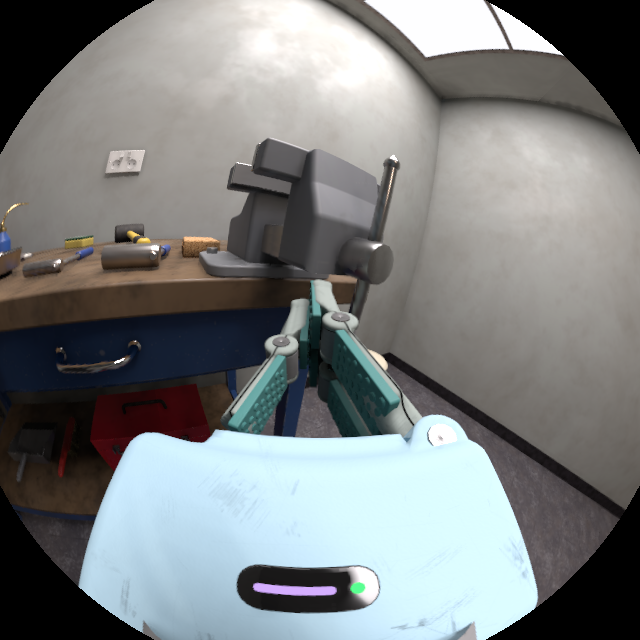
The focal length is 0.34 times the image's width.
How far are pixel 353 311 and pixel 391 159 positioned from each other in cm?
11.4

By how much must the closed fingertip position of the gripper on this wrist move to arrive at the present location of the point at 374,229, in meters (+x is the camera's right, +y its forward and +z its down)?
(0.043, 0.004, -0.063)

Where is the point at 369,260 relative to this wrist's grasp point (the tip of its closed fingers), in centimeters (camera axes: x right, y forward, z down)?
(3.7, -0.1, -3.9)

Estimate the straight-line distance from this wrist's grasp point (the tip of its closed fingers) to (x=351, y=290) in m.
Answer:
0.214

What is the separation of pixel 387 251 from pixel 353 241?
25 mm

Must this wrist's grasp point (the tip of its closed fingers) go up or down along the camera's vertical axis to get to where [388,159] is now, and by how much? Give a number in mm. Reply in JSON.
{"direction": "up", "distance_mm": 113}

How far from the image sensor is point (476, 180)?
1.101m

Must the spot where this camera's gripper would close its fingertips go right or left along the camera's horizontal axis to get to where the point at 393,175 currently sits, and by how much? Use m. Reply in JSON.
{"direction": "right", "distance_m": 0.056}

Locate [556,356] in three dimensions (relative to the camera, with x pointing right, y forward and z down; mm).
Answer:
(1550, 793, 239)

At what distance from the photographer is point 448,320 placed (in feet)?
4.864

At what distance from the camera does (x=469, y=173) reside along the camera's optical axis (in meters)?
1.127

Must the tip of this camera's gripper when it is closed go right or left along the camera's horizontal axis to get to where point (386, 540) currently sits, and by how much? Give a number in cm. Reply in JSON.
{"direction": "right", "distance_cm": 1.6}

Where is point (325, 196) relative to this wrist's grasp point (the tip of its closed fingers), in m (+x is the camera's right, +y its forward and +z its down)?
(0.010, 0.003, -0.087)

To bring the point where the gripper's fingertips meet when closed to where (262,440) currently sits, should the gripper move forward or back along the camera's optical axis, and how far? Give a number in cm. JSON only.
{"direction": "back", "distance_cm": 9.0}

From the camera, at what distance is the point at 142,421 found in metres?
0.441

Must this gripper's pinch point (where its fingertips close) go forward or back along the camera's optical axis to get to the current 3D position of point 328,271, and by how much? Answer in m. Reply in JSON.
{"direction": "forward", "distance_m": 0.022}

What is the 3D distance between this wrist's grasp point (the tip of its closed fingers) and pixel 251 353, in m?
0.236

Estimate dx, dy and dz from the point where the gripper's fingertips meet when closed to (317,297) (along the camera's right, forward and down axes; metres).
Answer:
(0.005, -0.023, -0.013)

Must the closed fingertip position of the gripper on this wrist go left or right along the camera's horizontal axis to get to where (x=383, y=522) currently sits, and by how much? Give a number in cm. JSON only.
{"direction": "right", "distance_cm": 1.6}
